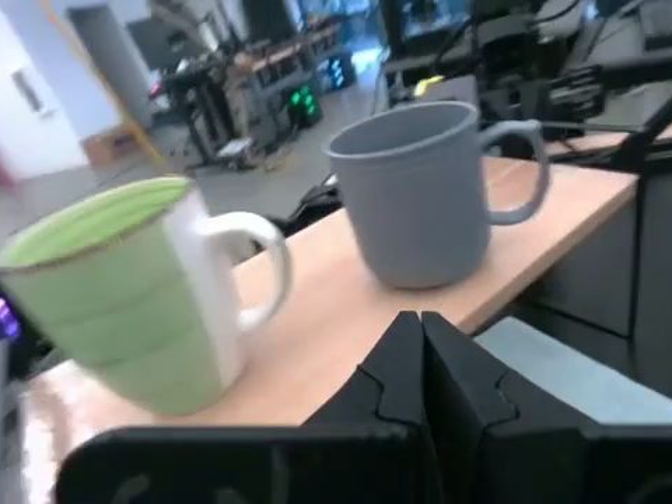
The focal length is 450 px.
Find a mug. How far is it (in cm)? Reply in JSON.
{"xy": [112, 272], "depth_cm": 17.3}
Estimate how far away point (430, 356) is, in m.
0.09
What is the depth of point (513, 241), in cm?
29.9
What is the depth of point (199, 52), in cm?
449.3
